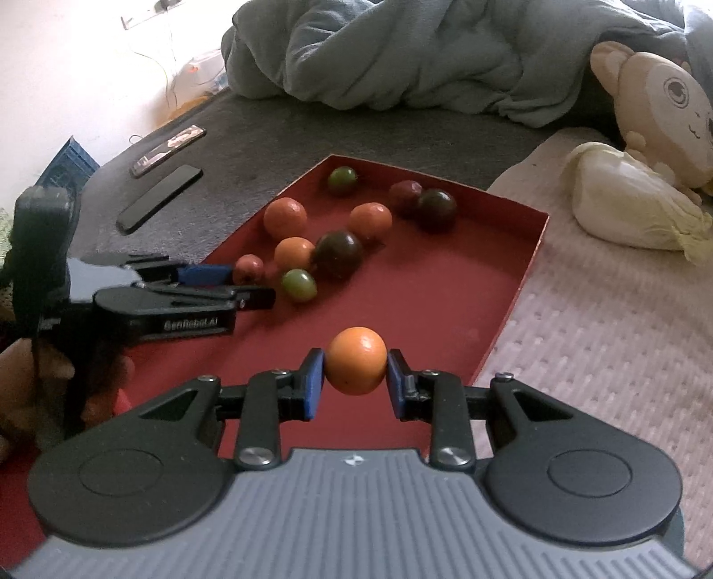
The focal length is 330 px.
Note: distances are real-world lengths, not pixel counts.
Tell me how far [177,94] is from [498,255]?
5.487 ft

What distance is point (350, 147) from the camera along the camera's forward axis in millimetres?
408

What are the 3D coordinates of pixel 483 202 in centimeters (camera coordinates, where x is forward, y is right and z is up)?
(27.0, 11.1, 6.5)

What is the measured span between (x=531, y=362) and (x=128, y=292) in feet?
0.868

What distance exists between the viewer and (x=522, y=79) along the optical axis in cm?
35.6

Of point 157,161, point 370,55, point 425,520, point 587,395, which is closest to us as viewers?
point 425,520

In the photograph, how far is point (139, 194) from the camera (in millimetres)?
461

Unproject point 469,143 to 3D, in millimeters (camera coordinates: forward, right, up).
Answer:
(375, 142, 168)

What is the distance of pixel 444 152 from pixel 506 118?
136 mm

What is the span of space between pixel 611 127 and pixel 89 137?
1.811 metres

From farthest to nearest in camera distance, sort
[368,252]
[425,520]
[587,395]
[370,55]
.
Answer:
[370,55] → [368,252] → [587,395] → [425,520]

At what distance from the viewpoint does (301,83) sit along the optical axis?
0.399 m

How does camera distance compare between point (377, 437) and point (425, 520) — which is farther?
point (377, 437)

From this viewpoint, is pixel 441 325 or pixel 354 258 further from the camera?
pixel 354 258

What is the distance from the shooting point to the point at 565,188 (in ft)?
0.923

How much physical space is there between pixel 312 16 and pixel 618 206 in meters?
0.445

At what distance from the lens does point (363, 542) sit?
0.037 metres

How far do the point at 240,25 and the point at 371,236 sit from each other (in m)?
0.484

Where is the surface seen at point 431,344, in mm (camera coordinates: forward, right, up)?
(225, 52, -46)

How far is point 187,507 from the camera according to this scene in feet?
0.127

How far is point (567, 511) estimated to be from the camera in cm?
3.6

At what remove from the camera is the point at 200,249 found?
33.5 cm

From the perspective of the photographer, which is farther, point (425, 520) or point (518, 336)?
point (518, 336)
